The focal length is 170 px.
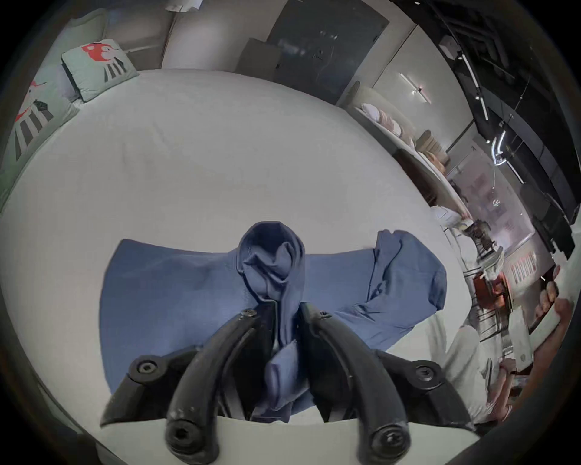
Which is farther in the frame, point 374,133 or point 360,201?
point 374,133

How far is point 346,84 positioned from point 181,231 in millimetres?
3227

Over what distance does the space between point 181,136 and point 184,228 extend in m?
0.199

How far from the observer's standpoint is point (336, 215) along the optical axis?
266 millimetres

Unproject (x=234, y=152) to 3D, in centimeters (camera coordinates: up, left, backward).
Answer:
(13.3, 9.3, -25.8)

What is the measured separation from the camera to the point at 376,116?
2.043 meters

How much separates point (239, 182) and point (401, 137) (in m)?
3.402

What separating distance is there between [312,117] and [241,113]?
1.057 ft

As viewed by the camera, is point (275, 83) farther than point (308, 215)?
Yes

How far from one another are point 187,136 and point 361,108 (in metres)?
2.985

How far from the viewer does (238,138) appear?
11.29 inches

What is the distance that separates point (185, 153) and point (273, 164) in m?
0.148

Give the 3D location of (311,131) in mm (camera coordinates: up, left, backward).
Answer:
(302, -62, -457)

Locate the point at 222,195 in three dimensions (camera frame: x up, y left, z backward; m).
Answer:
(0.046, 0.085, -0.200)

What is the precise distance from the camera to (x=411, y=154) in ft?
5.203

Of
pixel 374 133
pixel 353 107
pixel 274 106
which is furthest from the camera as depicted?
pixel 353 107

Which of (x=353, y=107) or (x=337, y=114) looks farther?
(x=353, y=107)

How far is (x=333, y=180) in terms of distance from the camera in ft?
1.073

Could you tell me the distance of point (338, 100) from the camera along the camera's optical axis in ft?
7.560

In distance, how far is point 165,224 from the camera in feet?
0.490

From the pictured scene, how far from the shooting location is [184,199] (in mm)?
175

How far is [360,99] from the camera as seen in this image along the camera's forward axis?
81.99 inches

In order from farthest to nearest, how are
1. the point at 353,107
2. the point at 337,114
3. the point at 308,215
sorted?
the point at 353,107 > the point at 337,114 > the point at 308,215
